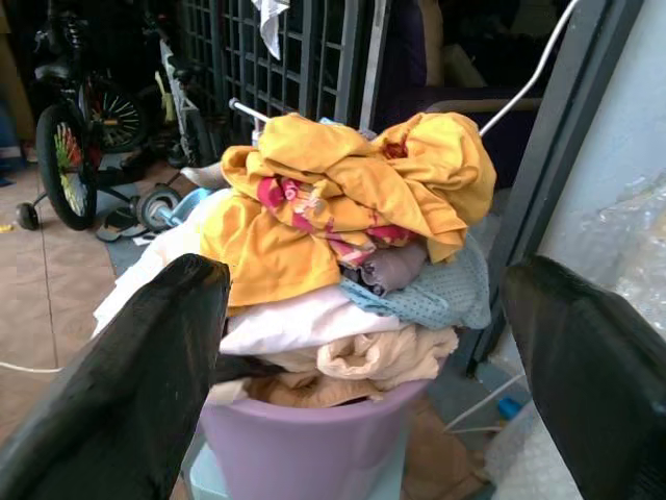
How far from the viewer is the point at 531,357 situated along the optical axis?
9.2 centimetres

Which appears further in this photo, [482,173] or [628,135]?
[628,135]

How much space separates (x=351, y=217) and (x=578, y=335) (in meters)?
0.291

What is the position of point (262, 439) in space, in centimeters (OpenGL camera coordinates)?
(-6.4, -17.5, -38.0)

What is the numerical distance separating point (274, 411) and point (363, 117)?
4.179ft

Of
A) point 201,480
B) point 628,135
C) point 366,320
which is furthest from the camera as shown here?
point 628,135

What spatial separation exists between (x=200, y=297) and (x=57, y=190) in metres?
1.558

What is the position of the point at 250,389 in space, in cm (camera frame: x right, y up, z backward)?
(-7.5, -12.9, -37.6)

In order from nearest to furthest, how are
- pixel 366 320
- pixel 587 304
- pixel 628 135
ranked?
pixel 587 304 → pixel 366 320 → pixel 628 135

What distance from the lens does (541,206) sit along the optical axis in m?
0.888

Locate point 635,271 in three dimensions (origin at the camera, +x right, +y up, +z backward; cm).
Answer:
(20.5, -1.9, -29.0)

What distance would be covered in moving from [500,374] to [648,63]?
0.779 m

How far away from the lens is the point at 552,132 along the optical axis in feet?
2.712

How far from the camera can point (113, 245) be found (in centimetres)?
153.5

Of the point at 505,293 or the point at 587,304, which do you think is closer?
the point at 587,304

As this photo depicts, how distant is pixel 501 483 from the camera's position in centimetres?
42.8

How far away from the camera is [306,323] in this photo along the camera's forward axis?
0.361 meters

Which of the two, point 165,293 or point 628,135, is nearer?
point 165,293

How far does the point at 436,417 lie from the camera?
107.8 centimetres

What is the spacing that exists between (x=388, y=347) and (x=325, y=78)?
1290 mm

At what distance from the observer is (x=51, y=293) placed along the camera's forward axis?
1.313m

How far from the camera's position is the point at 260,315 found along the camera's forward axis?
0.373 meters

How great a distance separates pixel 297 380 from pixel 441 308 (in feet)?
0.480
